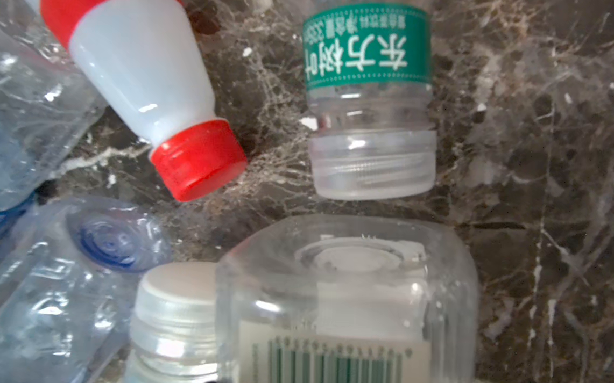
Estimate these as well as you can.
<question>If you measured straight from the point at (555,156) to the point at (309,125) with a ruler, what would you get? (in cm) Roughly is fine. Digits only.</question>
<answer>9</answer>
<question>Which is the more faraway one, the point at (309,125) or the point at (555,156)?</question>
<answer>point at (309,125)</answer>
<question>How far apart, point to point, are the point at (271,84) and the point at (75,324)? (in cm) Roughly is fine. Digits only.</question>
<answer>11</answer>
